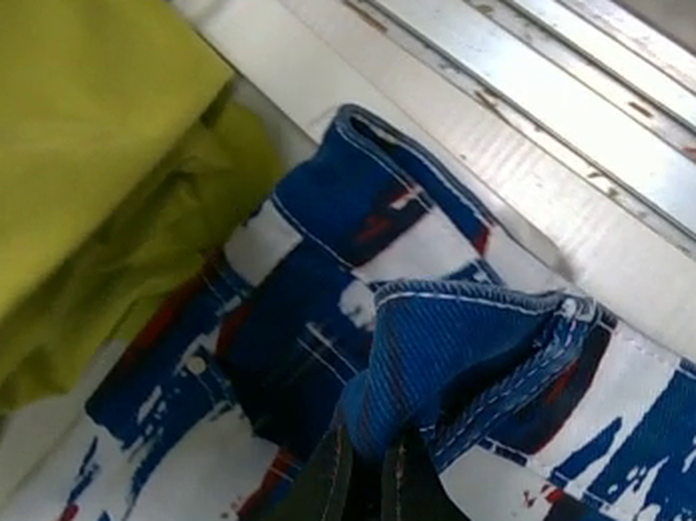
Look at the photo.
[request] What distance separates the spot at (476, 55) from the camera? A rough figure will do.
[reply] roughly 31 cm
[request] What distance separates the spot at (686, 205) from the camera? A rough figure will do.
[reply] roughly 27 cm
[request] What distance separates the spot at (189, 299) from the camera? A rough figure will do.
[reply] roughly 30 cm
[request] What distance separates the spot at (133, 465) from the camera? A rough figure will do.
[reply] roughly 32 cm
